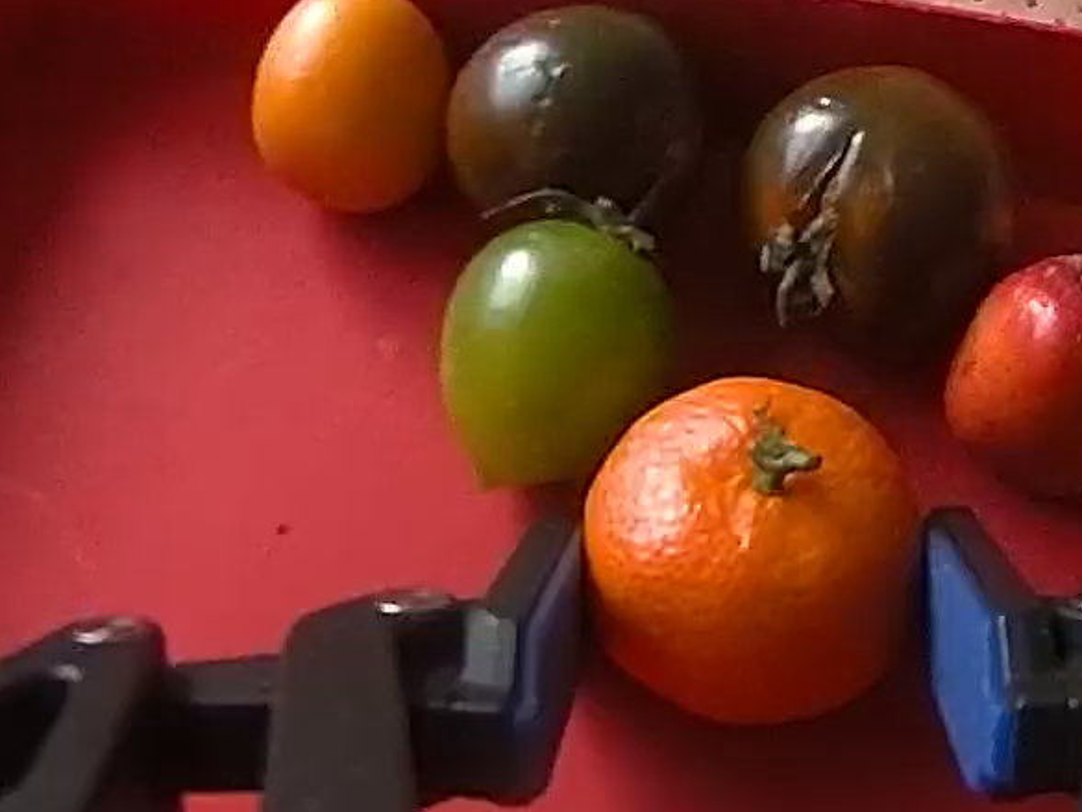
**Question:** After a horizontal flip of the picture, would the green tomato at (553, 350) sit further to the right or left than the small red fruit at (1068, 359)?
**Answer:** right

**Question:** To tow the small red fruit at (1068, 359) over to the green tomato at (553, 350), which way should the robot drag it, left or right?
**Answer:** left

